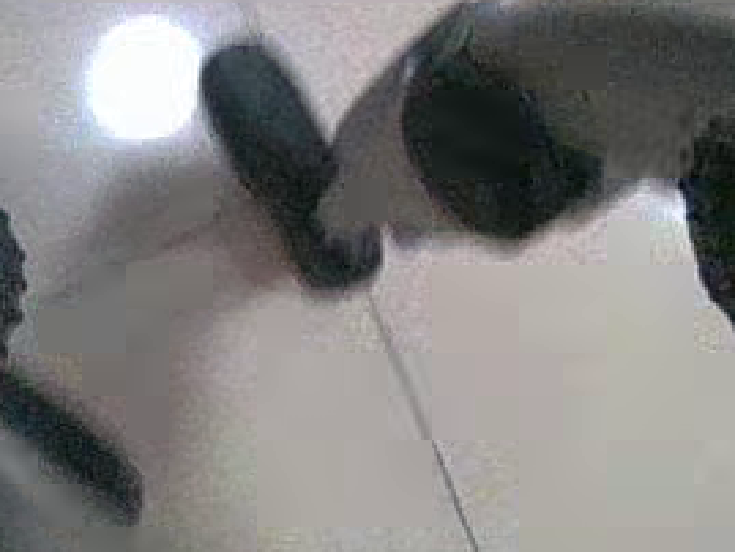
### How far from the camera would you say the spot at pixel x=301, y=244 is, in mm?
It's about 691 millimeters away.

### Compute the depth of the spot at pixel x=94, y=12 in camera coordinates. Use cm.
It's 66.0 centimeters away.

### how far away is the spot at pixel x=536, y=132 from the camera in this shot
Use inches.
Estimated at 15.5 inches.

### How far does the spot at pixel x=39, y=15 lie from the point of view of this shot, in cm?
About 64.7 centimeters.

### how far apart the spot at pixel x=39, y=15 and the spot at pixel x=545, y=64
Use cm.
~39.0 centimeters

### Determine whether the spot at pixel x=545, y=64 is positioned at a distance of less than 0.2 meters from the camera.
no

